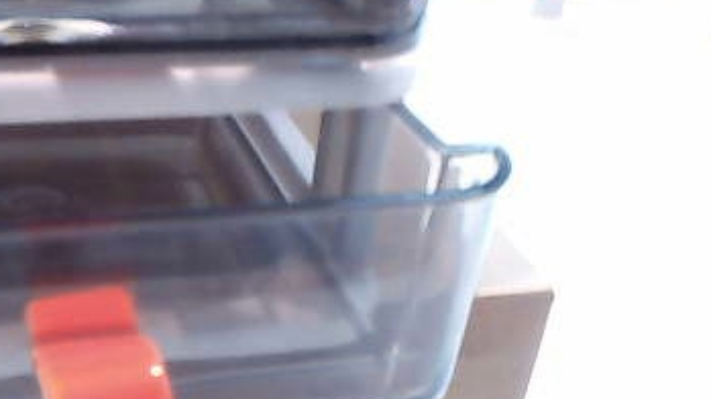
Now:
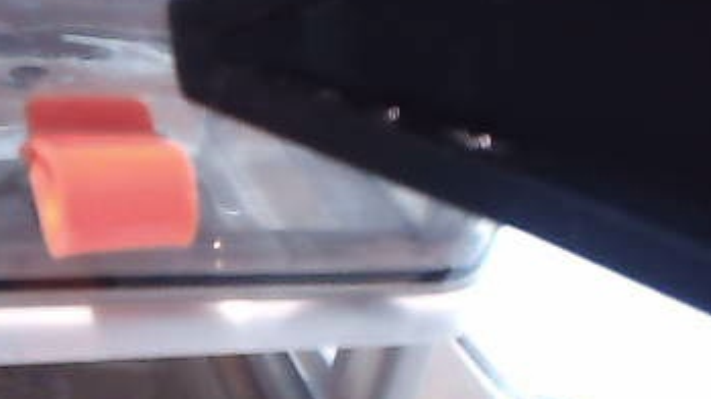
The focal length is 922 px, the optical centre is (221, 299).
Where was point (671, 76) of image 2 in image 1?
out of view
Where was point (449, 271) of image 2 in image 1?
[384, 36]
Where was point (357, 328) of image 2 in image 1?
[301, 91]
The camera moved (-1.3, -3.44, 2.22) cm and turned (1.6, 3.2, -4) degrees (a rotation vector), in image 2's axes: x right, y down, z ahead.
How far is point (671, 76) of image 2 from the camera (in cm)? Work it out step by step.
In image 1: out of view, so can't triangulate
Estimated depth ≈ 7.7 cm
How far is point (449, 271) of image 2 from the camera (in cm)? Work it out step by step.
In image 1: (384, 36)
Lens distortion: small
With the camera's turn undone = (384, 36) rotated by (-1.6, -3.2, 4) degrees = (347, 76)
Parallax in y = 76 - 271 = -195 px
Pixels from centre = 76 - 299 = -223 px
Depth = (focal length × move down - pixels from centre × move ahead) / parallax = (922 × (-3.44) - (-223) × 2.22) / (-195) = (-3171.68 - (-495.06)) / (-195) = -2676.62 / (-195) = 13.7 cm
